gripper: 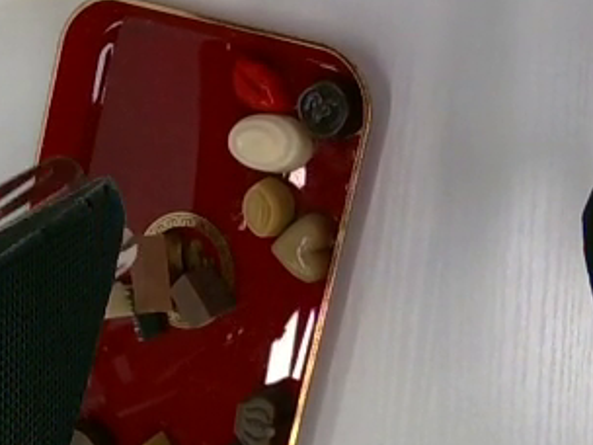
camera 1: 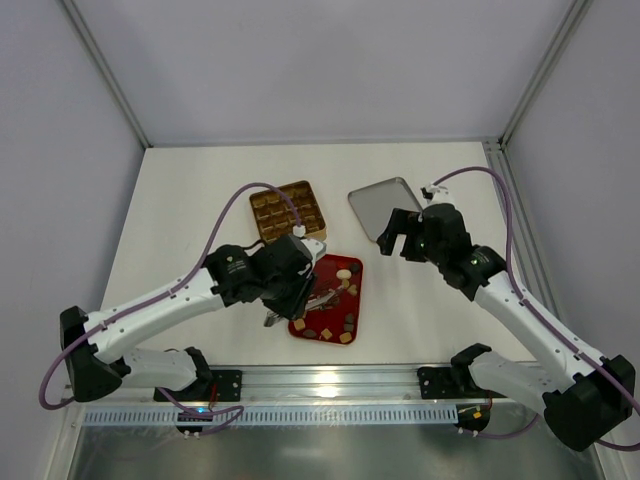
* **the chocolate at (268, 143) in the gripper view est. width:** 25 mm
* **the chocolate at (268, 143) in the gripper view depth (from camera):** 334 mm
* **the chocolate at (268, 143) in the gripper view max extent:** 40 mm
